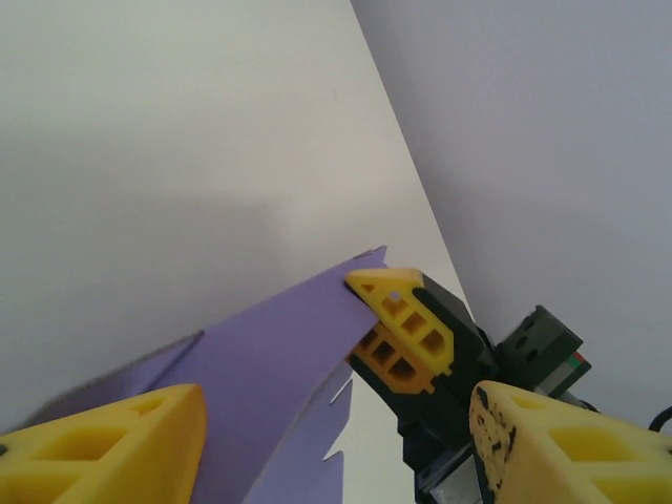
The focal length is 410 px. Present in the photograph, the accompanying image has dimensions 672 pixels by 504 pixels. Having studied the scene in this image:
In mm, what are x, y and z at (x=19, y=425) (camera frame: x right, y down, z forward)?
(-152, 84, 198)

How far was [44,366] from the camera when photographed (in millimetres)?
212

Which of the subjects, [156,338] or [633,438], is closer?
[633,438]

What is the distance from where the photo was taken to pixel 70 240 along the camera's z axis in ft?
0.776

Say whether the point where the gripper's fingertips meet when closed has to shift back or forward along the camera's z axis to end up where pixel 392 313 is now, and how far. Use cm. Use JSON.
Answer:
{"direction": "forward", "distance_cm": 11.2}

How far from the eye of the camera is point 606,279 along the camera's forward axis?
0.616m

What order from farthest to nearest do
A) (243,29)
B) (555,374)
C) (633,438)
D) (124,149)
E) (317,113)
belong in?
(317,113) → (243,29) → (124,149) → (555,374) → (633,438)

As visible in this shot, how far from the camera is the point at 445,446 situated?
0.648ft

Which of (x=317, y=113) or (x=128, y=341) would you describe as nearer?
(x=128, y=341)

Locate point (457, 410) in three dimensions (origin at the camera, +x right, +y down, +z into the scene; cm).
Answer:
(5.8, 7.4, 19.1)

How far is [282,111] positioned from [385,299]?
0.287 meters

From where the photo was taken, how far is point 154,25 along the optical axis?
0.323m

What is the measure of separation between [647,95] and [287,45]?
462mm

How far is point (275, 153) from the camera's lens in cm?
40.0

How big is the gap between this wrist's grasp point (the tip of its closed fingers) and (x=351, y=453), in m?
0.324

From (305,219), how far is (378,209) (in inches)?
5.92

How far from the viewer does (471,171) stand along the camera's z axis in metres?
0.671

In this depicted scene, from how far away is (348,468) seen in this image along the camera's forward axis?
0.371 m

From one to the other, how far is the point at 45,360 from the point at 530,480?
9.19 inches

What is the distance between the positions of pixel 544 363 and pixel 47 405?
24.3 centimetres

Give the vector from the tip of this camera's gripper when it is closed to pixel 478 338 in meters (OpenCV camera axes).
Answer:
(0.066, 0.006, 0.097)

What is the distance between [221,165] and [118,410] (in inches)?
11.33

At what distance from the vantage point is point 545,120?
59.5 cm

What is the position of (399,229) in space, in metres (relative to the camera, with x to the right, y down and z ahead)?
(0.093, -0.031, 0.566)

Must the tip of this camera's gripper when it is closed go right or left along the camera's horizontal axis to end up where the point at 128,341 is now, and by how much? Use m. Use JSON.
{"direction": "left", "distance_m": 0.125}

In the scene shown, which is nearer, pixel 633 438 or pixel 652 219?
pixel 633 438

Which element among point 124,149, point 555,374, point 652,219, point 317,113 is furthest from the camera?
point 652,219
